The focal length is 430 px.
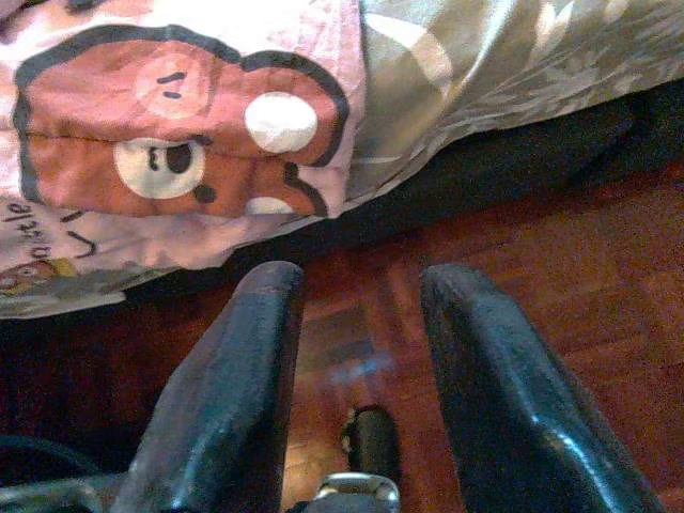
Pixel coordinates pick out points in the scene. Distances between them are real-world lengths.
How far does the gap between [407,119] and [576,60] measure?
0.478 ft

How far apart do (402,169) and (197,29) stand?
0.725ft

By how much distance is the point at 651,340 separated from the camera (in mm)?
668

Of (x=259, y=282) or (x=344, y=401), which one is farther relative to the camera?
(x=344, y=401)

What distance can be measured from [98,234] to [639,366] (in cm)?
76.3

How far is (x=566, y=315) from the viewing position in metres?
0.684

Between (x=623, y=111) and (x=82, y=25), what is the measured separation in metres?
0.514

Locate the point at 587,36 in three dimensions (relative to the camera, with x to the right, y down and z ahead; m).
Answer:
(0.186, -0.160, 0.314)

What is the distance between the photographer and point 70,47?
25.0 cm

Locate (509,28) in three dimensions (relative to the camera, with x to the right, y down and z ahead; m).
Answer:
(0.119, -0.155, 0.295)

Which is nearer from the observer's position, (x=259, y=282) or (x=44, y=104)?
(x=259, y=282)

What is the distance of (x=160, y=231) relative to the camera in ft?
1.073

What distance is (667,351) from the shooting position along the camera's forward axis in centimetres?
66.3

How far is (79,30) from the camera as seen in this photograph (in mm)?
250

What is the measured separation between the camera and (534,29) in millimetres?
299

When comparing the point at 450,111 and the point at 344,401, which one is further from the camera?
the point at 344,401

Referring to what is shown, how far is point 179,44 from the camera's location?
0.838 feet

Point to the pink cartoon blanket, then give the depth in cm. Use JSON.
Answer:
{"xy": [182, 138], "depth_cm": 26.1}
